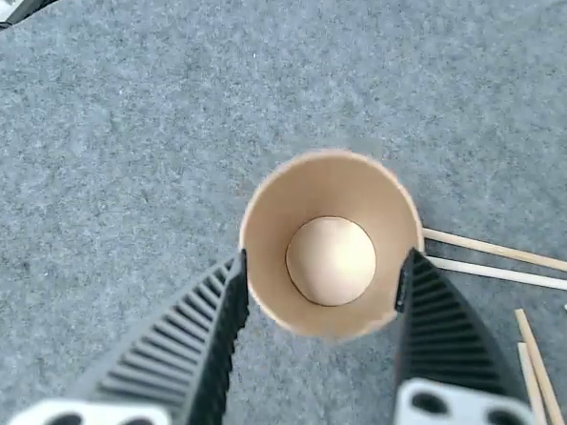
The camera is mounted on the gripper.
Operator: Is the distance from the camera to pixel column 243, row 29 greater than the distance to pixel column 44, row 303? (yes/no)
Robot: yes
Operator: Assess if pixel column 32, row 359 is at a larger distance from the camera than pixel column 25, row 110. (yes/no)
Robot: no
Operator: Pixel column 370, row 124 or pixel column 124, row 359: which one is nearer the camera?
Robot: pixel column 124, row 359
